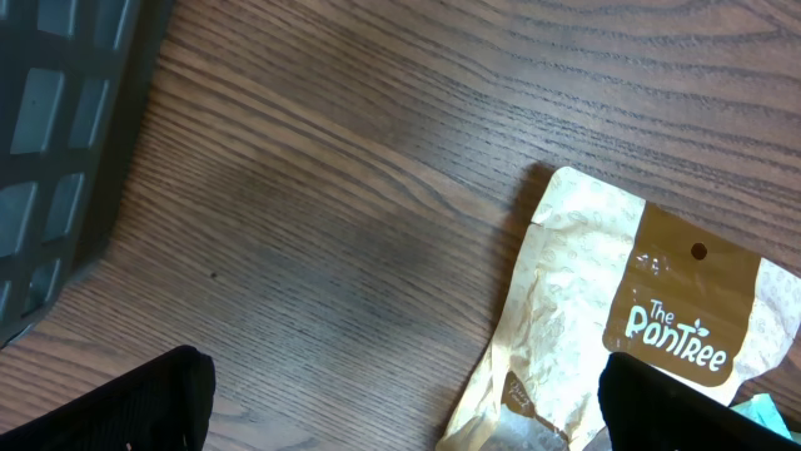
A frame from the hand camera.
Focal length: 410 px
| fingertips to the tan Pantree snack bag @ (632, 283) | 126 millimetres |
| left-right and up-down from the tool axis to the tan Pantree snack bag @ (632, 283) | right: 99 millimetres / down: 26 millimetres |
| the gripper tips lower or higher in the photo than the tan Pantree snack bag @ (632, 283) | lower |
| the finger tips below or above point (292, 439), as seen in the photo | above |
